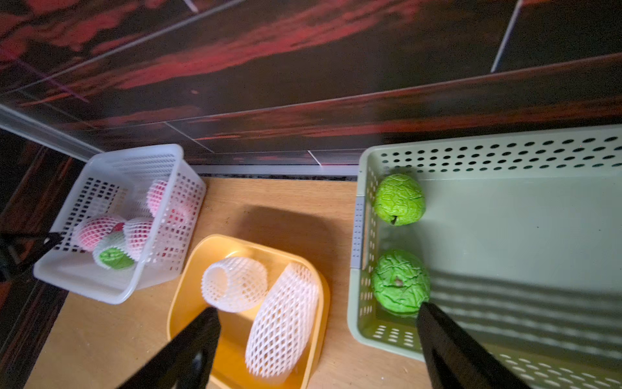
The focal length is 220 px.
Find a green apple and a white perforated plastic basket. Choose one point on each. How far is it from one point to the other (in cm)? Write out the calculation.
Green apple: pixel (400, 200), depth ≈ 26.5 cm
White perforated plastic basket: pixel (117, 176), depth ≈ 56.7 cm
Difference across the image ≈ 62.3 cm
Depth difference = 56.7 - 26.5 = 30.2 cm
Distance = √(difference across the image² + depth difference²) = √(62.3² + 30.2²) = 69.2 cm
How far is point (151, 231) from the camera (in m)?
0.356
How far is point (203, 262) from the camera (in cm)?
37.5
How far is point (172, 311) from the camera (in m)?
0.340
